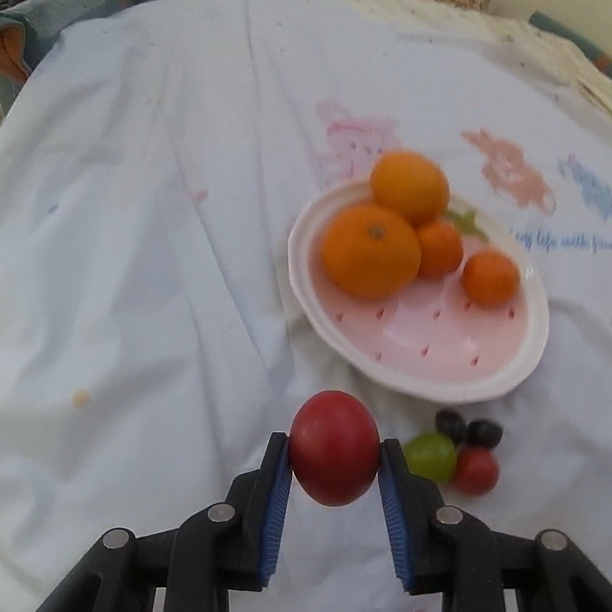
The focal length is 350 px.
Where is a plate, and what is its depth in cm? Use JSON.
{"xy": [425, 343], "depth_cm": 23.6}
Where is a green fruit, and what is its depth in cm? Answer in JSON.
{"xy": [432, 452], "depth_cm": 18.4}
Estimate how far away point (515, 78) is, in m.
0.480
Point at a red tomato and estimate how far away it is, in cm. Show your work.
Position in the image: (332, 431)
Endpoints: (334, 390), (334, 505)
Size in pixels = 505 − 390 = 115 px
Actual size ≈ 3.9 cm
Depth = focal length × actual size / size in pixels = 350 × 3.9 / 115 = 11.9 cm
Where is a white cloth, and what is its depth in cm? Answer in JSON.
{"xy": [131, 343], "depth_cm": 17.4}
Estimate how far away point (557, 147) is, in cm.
38.0
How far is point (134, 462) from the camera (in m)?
0.155
